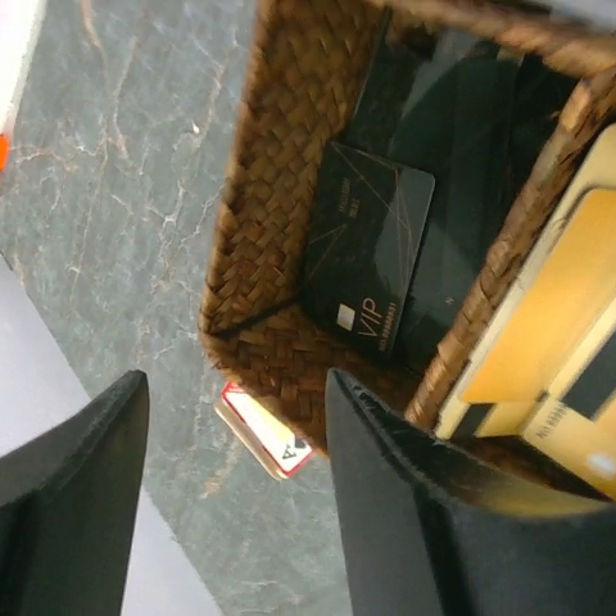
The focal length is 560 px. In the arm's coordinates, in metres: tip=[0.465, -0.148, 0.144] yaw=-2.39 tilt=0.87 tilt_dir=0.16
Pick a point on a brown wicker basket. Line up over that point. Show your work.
Brown wicker basket: at (267, 347)
Spot straight below the gripper: (438, 267)
Error right in the picture ≈ -0.056 m
Error up in the picture ≈ -0.042 m
Picture right, in the arm's axes = (cos(yaw), sin(yaw)) = (cos(-2.39), sin(-2.39)) = (-0.731, -0.683)
Picture up, in the arm's axes = (-sin(yaw), cos(yaw)) = (0.683, -0.731)
Move = error right × picture right + error up × picture up = -0.056 × (-0.731, -0.683) + (-0.042) × (0.683, -0.731) = (0.012, 0.069) m
Target = tip + move = (0.465, -0.148) + (0.012, 0.069) = (0.477, -0.079) m
Length of the move = √(0.012² + 0.069²) = 0.070 m
Lined up before moving (within 0.02 m)? 0.070 ≥ 0.02, so no
